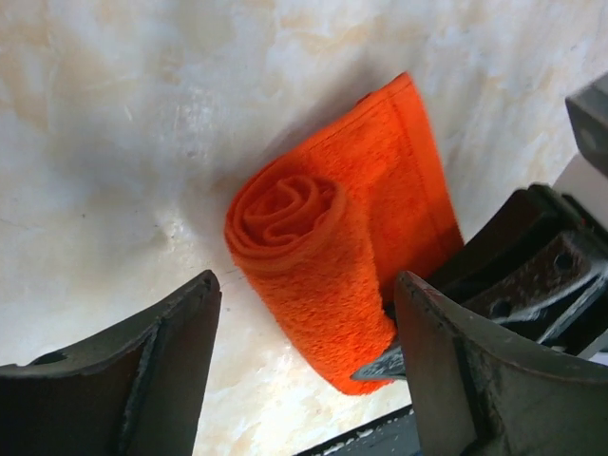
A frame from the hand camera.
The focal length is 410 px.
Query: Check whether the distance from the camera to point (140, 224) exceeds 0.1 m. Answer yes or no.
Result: Yes.
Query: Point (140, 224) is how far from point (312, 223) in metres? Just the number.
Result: 0.064
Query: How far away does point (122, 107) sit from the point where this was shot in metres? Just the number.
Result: 0.135
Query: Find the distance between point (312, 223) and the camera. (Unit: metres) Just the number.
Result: 0.158
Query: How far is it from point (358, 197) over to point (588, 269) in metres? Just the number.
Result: 0.100
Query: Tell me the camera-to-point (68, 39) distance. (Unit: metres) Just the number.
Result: 0.120
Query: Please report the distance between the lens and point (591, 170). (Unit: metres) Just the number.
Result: 0.186
